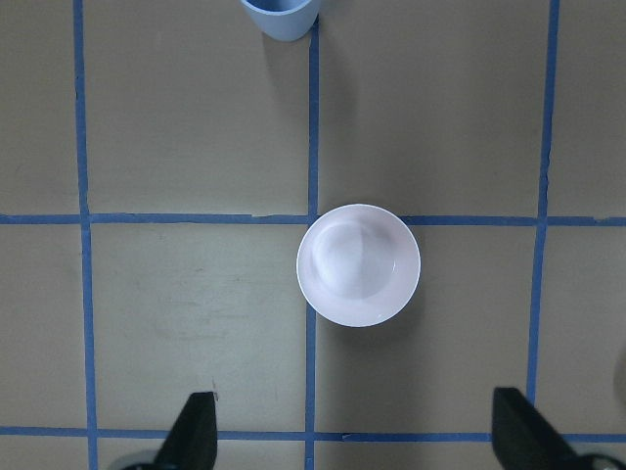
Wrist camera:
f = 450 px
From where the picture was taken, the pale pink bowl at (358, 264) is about 475 millimeters away.
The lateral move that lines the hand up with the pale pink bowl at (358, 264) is 30 millimeters to the right.
